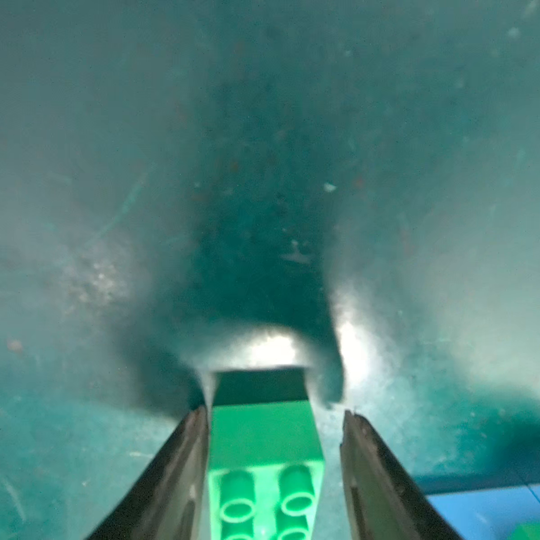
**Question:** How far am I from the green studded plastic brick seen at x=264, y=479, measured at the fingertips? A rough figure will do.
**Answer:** ~2 centimeters

